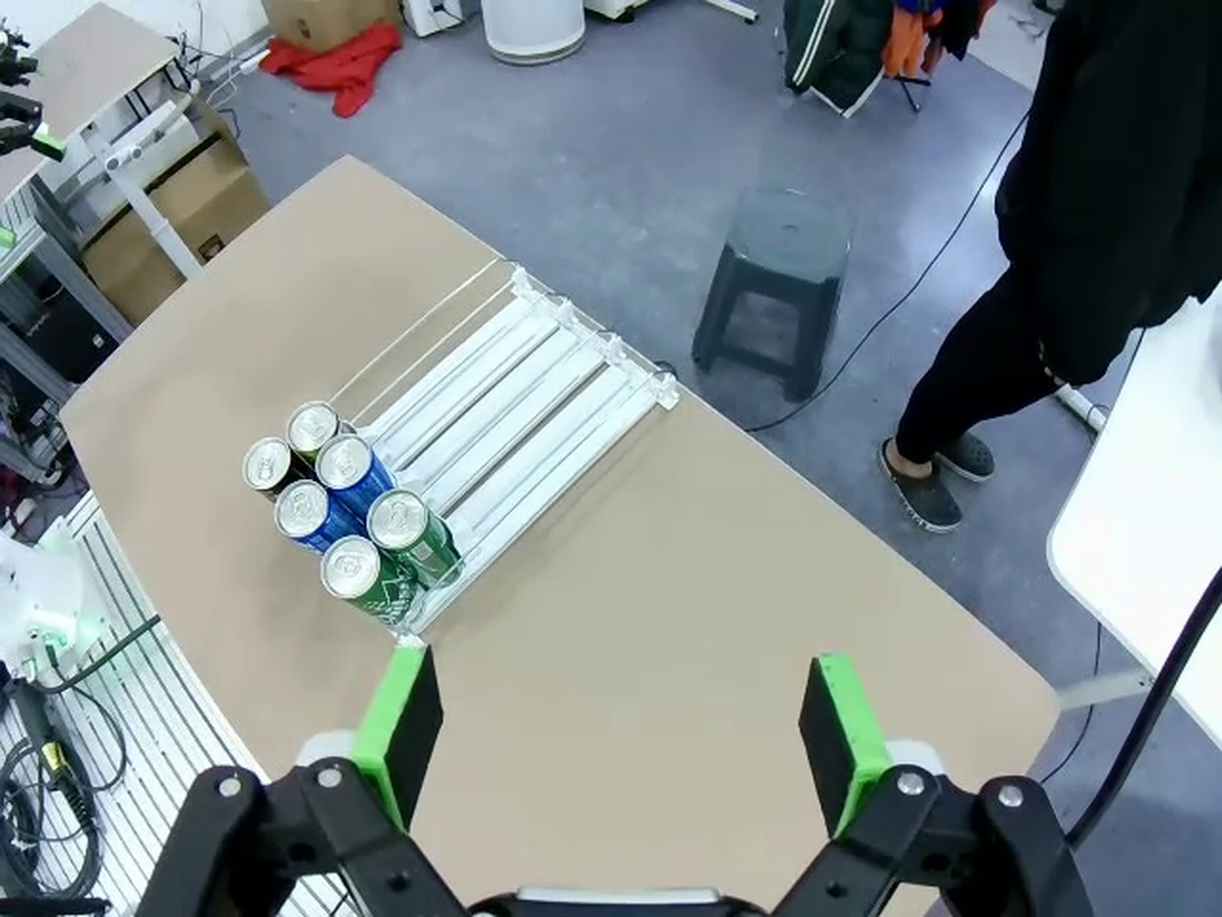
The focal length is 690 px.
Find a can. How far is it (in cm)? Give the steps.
Pixel: (401, 524)
Opposite edges: (398, 560), (436, 515)
Apparent size = sqrt((436 - 398)**2 + (560 - 515)**2) = 59 px
Real size ~ 4.9 cm
Distance from the camera = focal length * real size / apparent size = 690 * 4.9 / 59 = 57.3 cm
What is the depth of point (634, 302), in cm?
186.9
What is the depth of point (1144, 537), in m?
0.64
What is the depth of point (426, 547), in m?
0.55
